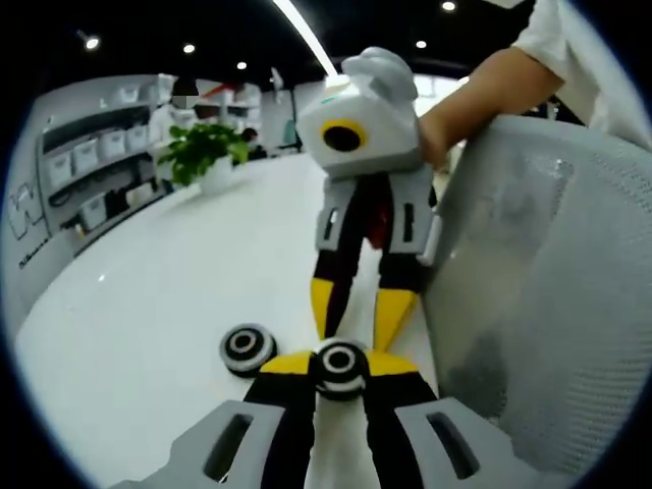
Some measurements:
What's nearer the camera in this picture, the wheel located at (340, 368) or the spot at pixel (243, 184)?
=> the wheel located at (340, 368)
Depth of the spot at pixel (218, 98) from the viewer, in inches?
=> ~92.3 inches
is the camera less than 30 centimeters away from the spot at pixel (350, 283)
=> yes
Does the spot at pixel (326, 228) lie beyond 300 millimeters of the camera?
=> no
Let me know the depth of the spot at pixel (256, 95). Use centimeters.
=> ~337.2 centimeters
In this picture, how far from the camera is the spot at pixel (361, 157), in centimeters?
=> ~12.7 centimeters
